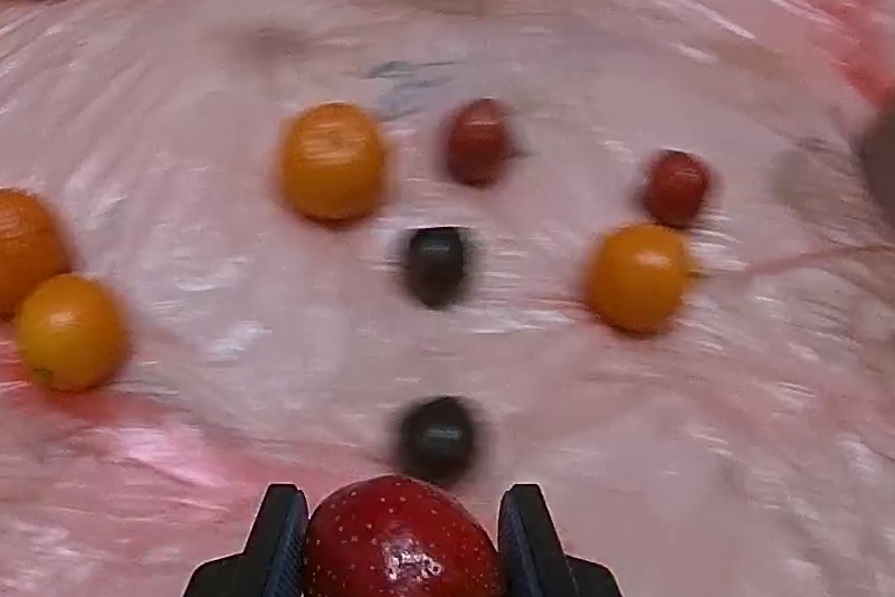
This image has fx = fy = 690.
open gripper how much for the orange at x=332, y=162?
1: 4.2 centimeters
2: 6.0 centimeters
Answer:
1
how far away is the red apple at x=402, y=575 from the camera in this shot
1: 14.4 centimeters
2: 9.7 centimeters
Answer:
2
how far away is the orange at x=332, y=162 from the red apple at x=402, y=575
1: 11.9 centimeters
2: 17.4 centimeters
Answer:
2
